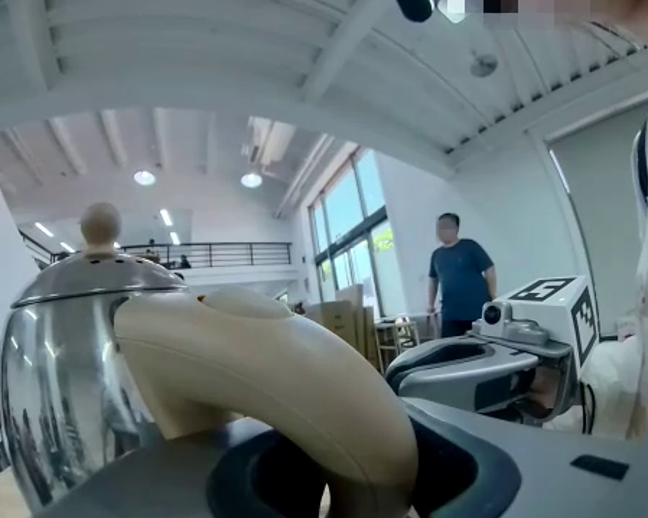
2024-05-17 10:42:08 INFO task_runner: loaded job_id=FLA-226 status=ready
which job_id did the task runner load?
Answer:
The task runner loaded job_id FLA-226.
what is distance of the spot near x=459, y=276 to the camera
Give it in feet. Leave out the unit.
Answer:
5.7
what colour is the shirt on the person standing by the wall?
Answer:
The shirt is dark blue.
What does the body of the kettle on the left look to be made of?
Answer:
Shiny polished metal
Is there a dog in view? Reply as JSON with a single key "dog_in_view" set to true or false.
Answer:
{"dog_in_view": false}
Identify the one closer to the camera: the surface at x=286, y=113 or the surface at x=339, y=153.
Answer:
surface at x=286, y=113
